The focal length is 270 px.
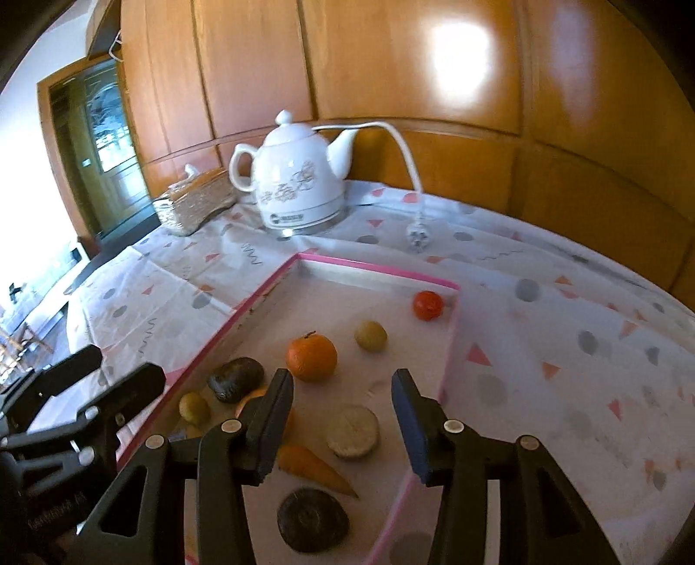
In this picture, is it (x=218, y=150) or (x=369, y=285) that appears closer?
(x=369, y=285)

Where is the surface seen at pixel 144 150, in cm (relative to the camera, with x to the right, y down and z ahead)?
(-96.2, -74.9, 88.4)

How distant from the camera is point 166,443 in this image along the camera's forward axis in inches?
2.46

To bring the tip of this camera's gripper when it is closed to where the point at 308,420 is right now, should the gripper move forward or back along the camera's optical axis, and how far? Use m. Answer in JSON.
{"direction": "forward", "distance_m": 0.055}

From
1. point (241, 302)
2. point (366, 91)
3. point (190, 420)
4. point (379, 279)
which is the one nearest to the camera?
point (190, 420)

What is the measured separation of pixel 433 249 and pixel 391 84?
287 millimetres

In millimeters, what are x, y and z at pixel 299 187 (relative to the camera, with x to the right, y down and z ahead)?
(-58, -165, 354)

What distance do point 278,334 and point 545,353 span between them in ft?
0.87

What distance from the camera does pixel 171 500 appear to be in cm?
4.7

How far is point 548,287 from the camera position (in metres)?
0.24

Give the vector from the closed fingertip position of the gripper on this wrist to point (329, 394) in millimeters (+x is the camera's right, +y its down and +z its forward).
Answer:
(-10, 34, 71)

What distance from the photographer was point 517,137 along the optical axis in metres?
0.27

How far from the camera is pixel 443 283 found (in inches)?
9.59

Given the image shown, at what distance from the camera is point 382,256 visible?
307 mm

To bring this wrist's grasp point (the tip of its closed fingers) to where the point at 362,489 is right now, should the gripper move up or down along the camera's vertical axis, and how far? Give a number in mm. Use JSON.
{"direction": "down", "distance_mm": 84}

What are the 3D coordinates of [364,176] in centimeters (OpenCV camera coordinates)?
(4.4, -24.1, 46.6)

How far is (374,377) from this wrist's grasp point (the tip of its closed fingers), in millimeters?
85

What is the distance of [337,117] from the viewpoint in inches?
16.30

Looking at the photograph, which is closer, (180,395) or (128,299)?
(180,395)

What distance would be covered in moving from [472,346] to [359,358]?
4.11 inches

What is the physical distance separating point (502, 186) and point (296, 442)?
43.6 centimetres

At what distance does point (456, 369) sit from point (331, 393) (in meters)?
0.11

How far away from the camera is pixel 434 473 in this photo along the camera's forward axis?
0.06m

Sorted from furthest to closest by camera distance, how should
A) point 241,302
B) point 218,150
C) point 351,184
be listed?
1. point 218,150
2. point 351,184
3. point 241,302

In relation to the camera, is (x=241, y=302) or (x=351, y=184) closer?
(x=241, y=302)

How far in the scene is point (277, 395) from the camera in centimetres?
9.6

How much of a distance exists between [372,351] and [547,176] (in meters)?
0.37
